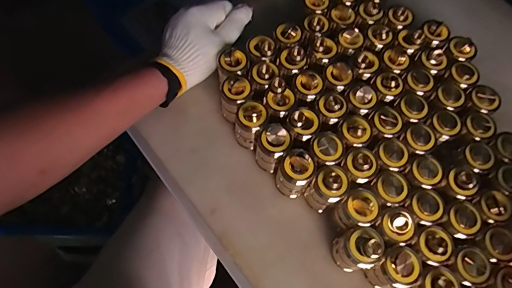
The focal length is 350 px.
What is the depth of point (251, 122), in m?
0.410
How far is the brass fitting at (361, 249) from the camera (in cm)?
36.9
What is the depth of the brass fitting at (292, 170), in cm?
40.1
